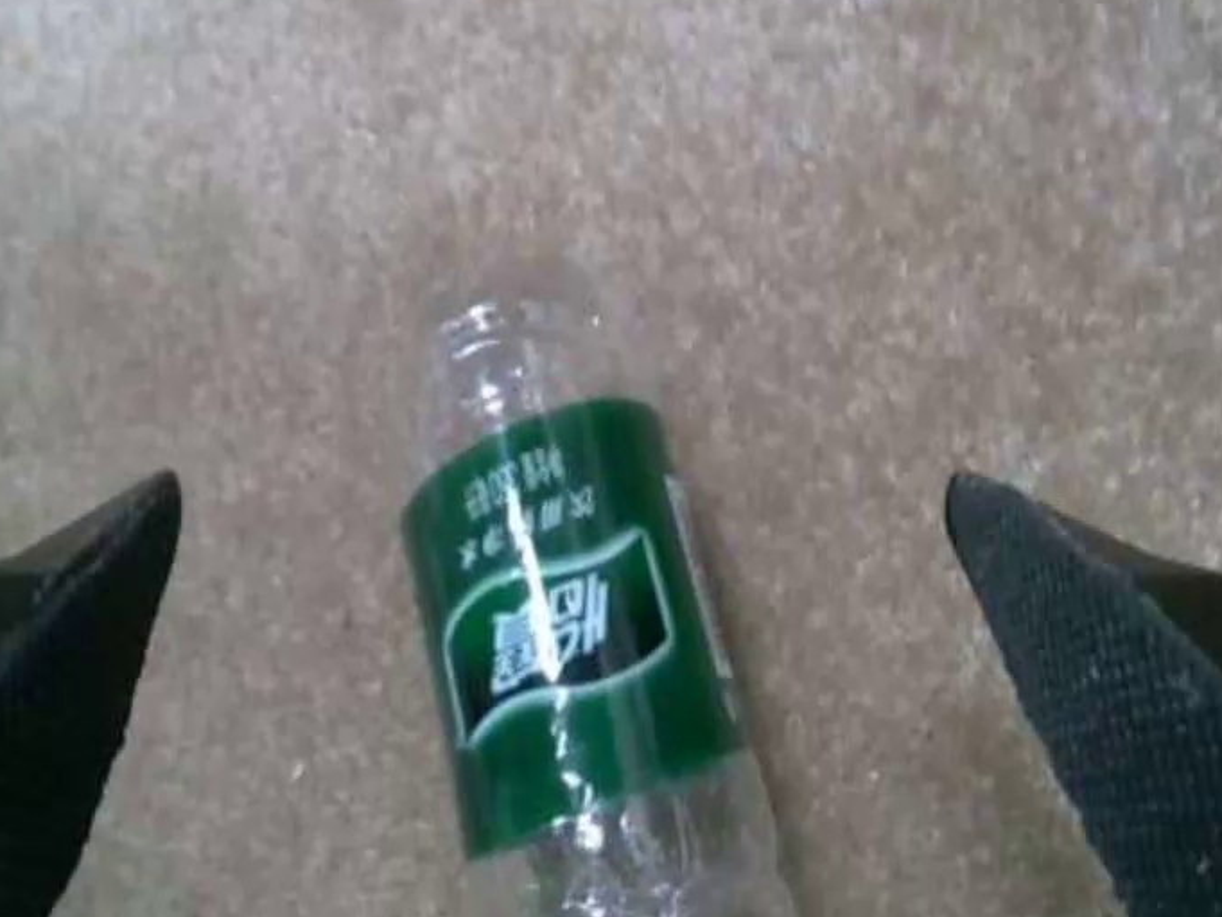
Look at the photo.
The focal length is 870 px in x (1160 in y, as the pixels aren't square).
**The green label at pixel (582, 673) width in mm?**
The real-world width of the green label at pixel (582, 673) is close to 55 mm.

**How much distance separates the camera from the green label at pixel (582, 673) in mm?**
In this image, the depth of the green label at pixel (582, 673) is roughly 164 mm.

